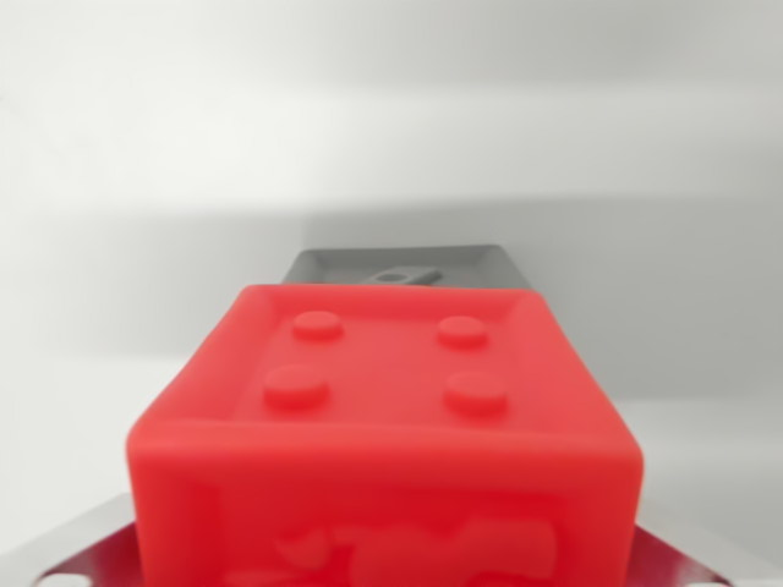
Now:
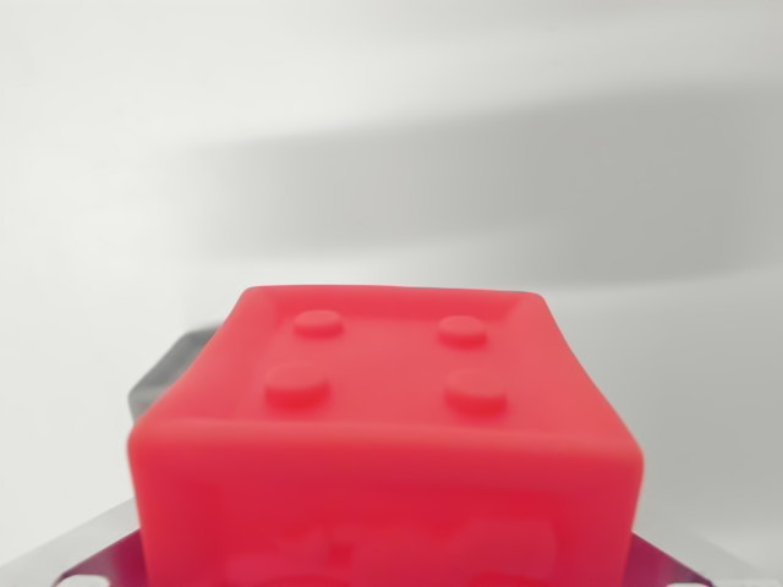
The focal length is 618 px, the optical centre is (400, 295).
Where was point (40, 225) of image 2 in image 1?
[107, 56]
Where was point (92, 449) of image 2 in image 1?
[138, 410]
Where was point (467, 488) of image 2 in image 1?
moved
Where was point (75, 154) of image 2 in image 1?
out of view
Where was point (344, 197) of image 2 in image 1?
[583, 63]
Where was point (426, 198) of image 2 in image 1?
[708, 79]
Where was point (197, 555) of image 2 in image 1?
moved
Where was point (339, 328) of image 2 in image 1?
moved
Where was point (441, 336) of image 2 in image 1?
moved
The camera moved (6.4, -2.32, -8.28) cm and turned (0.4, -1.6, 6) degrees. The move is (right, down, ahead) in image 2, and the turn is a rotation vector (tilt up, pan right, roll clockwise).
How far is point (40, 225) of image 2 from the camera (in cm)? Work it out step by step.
Same point in image 1: (107, 56)
Lens distortion: small
Corrected for the turn = (107, 56) rotated by (-0.4, 1.6, -6) degrees = (106, 95)
Disparity in y = 95 - 225 = -130 px
Pixels from centre = 95 - 295 = -200 px
Depth = (focal length * move down - pixels from centre * move ahead) / disparity = (618 * (-2.32) - (-200) * (-8.28)) / (-130) = (-1433.76 - 1656) / (-130) = -3089.76 / (-130) = 23.8 cm
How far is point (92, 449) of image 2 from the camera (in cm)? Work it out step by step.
Same point in image 1: (138, 410)
Lens distortion: small
Corrected for the turn = (138, 410) rotated by (-0.4, 1.6, -6) degrees = (171, 439)
Disparity in x = 171 - 92 = 79 px
Pixels from centre = 171 - 400 = -229 px
Depth = (focal length * move right - pixels from centre * move ahead) / disparity = (618 * 6.4 - (-229) * (-8.28)) / 79 = (3955.2 - 1896.12) / 79 = 2059.08 / 79 = 26.1 cm
